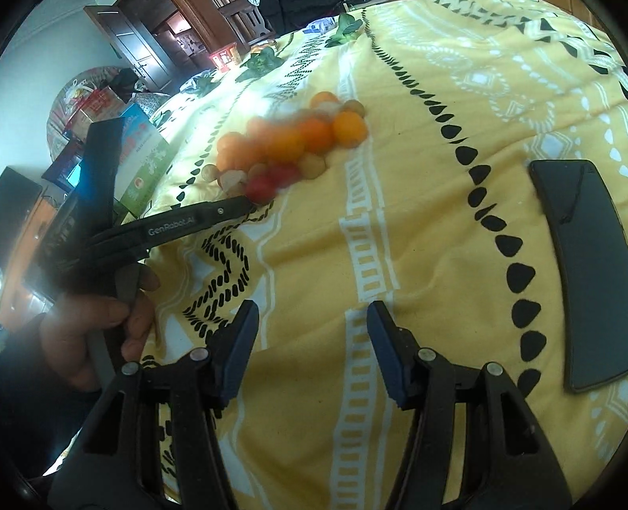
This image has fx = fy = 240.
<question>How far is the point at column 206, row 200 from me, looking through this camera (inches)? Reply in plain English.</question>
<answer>From where the picture was taken, the point at column 206, row 200 is about 10.4 inches away.</answer>
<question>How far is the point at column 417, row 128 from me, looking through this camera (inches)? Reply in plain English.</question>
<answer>From where the picture was taken, the point at column 417, row 128 is about 7.0 inches away.</answer>
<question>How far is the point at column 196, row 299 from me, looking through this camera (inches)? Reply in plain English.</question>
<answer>From where the picture was taken, the point at column 196, row 299 is about 7.2 inches away.</answer>
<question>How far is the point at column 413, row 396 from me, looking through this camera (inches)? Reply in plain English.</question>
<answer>From where the picture was taken, the point at column 413, row 396 is about 2.5 inches away.</answer>
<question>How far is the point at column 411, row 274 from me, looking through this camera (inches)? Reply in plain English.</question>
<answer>From where the picture was taken, the point at column 411, row 274 is about 5.1 inches away.</answer>
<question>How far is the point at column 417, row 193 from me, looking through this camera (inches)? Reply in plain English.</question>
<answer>From where the picture was taken, the point at column 417, row 193 is about 5.9 inches away.</answer>
